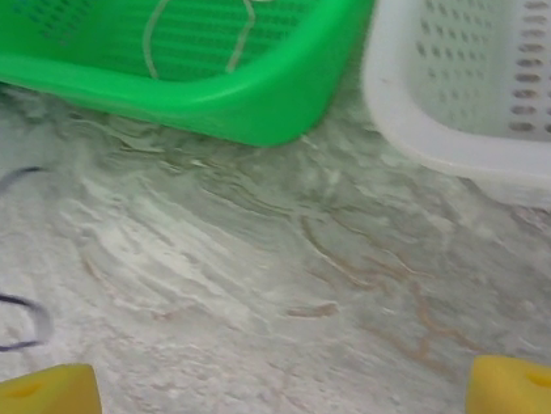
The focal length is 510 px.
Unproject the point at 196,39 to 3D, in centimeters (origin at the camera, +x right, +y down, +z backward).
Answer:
(-5.2, -11.1, -33.7)

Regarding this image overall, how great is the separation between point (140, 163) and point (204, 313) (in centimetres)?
10.9

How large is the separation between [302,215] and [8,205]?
0.203 metres

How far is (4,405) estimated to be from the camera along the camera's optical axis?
7.5 centimetres

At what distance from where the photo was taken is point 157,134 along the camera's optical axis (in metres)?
0.322

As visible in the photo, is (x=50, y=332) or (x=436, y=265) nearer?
(x=436, y=265)

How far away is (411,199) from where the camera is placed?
253 mm

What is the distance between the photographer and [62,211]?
32.0cm

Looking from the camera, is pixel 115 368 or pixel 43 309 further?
pixel 43 309

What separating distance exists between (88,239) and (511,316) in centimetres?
23.1

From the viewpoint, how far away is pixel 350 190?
26.5cm

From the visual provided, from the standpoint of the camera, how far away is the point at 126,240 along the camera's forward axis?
0.972 ft

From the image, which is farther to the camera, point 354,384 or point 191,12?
point 191,12

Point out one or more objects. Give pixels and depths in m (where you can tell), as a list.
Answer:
- green basket (301, 92)
- desk (250, 249): 0.269 m

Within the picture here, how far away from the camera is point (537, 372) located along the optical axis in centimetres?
8.3

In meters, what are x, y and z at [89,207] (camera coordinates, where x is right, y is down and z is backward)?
(-0.114, 0.000, -0.314)

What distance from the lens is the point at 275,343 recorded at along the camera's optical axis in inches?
9.63

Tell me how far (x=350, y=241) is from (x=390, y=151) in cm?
5.3
